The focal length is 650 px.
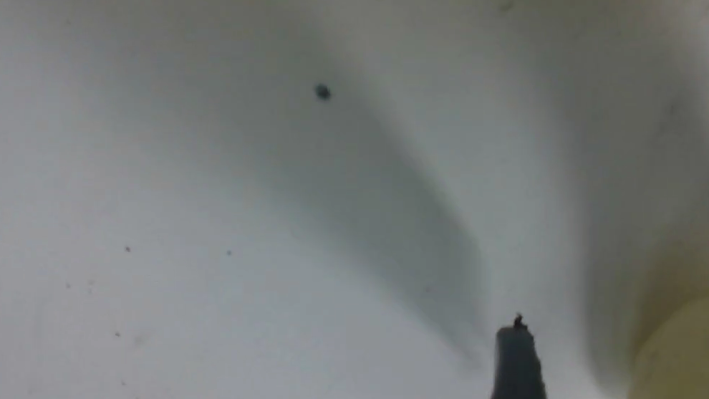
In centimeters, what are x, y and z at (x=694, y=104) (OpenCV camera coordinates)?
(6.4, -1.8, 11.8)

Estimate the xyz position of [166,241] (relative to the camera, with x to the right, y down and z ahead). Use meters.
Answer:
(-0.037, 0.008, 0.133)

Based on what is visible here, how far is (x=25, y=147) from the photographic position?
131 millimetres

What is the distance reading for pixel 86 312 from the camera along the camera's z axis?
138 millimetres

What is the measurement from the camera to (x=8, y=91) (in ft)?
0.42

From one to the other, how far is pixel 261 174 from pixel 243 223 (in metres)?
0.01

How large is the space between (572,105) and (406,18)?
0.04 metres

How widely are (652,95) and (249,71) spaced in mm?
75

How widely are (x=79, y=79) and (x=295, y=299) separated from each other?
0.06m

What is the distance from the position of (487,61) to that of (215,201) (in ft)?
0.19

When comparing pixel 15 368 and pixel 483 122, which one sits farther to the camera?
pixel 15 368

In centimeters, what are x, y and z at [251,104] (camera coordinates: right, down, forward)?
(-1.9, -1.8, 12.5)

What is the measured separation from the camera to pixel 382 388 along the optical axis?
5.39 inches

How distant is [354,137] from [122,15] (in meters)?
0.05

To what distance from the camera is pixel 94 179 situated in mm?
131

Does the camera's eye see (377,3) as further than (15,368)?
No

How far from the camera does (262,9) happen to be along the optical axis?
121 mm

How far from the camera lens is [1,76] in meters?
0.13

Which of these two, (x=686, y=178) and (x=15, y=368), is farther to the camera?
(x=15, y=368)

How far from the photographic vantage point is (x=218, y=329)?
0.448 feet

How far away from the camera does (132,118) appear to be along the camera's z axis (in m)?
0.13
